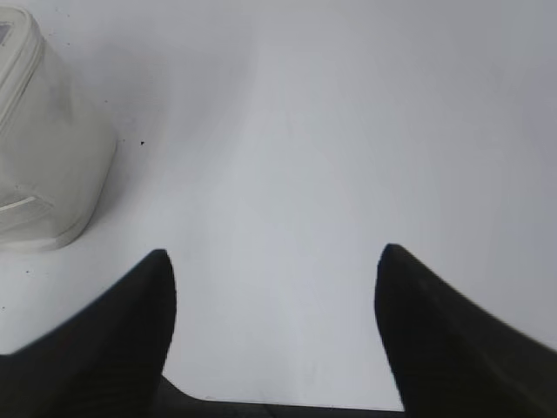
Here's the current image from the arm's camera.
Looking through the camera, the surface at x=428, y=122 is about 0.39 m away.
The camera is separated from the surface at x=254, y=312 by 0.33 m.
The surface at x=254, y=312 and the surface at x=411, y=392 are 0.24 m apart.
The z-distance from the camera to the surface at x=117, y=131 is 0.41 m.
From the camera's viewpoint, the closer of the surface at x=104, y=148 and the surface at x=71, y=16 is the surface at x=104, y=148.
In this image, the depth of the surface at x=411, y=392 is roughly 0.10 m.
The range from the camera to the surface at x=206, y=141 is 0.40 m.
